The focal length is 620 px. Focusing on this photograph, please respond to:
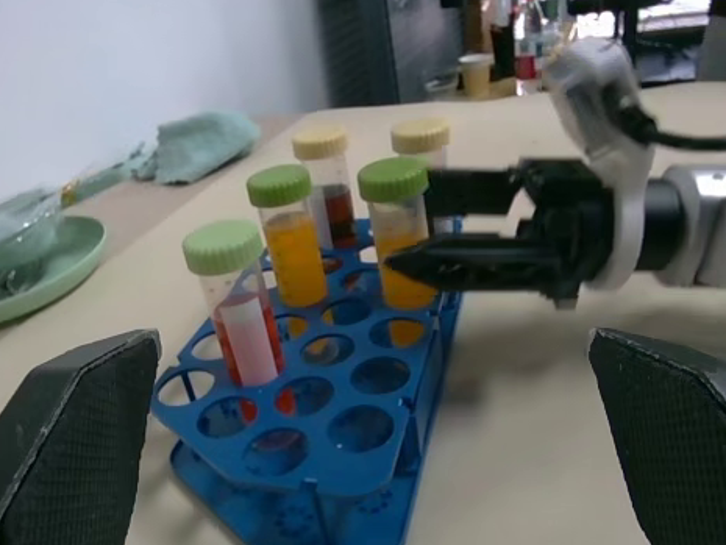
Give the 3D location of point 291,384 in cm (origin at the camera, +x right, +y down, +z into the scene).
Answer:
(-3.4, 5.2, 28.3)

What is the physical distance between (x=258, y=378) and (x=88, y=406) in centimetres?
21.3

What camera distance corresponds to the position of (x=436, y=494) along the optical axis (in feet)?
0.88

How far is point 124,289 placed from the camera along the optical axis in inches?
19.72

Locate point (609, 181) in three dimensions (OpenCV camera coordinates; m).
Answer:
(0.110, -0.040, 0.285)

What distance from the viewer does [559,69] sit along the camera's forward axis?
10.81 inches

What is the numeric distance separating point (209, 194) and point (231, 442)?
0.47 m

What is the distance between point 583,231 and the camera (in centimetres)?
28.5

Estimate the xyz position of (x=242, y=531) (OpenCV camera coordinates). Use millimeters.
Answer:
(-52, 113, 259)

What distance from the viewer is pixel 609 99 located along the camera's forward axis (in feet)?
0.87

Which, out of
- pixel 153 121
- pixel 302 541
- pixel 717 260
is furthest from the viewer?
pixel 153 121

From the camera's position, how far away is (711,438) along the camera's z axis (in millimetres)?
73

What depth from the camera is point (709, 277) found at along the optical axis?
30.4 cm

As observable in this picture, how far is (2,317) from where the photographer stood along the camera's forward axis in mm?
462

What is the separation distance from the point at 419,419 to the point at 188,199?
1.602ft

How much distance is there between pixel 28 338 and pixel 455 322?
32.0 cm

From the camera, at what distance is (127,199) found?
2.352 feet

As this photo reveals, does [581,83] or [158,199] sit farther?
[158,199]

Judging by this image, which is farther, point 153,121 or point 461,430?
point 153,121

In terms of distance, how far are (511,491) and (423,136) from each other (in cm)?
19.4

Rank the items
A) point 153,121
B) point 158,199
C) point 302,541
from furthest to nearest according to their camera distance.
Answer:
point 153,121 > point 158,199 > point 302,541

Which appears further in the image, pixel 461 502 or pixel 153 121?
pixel 153 121

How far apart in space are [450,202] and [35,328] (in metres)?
0.34
